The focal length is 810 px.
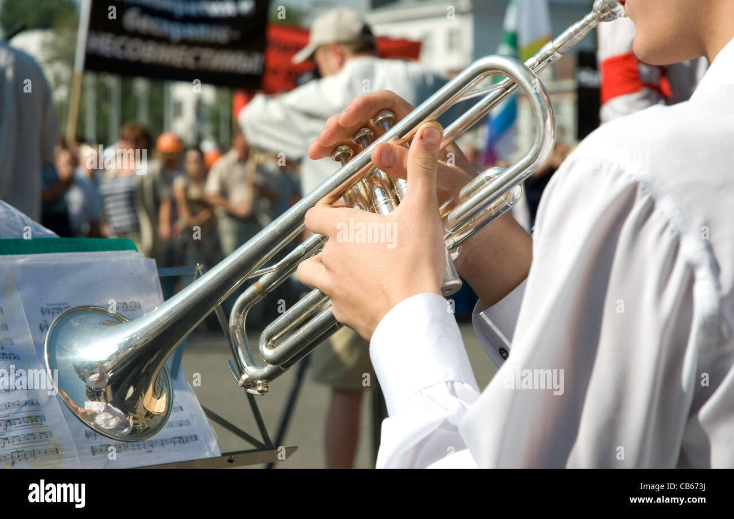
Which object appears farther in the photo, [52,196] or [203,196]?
[203,196]

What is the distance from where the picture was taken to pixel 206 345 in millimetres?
6211

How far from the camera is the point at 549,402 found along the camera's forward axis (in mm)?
760

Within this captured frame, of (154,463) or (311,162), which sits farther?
(311,162)

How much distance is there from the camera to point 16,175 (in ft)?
11.4

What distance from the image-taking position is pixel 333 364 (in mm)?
2918

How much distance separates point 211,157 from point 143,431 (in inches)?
361

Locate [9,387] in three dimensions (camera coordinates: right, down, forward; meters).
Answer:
(-0.55, 0.20, 1.25)

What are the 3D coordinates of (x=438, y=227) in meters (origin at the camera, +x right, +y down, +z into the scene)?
(0.09, -0.04, 1.00)

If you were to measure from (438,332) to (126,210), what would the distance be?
6414mm

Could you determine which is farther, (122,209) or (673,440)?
(122,209)

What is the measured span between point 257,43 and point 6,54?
2.42 m

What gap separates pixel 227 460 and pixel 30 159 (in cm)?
256

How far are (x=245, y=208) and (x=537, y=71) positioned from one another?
5761mm

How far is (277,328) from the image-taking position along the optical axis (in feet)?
4.90

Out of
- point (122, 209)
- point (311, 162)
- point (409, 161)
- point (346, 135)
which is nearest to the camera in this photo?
point (409, 161)

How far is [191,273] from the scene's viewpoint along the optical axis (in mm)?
1643

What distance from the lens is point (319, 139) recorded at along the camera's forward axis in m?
1.46

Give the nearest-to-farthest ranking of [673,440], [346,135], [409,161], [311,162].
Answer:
[673,440]
[409,161]
[346,135]
[311,162]

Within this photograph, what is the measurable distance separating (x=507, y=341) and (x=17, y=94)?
287 centimetres

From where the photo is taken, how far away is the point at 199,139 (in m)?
22.3

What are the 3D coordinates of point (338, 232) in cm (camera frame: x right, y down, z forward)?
(-4, -4, 110)

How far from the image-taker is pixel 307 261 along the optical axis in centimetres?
117
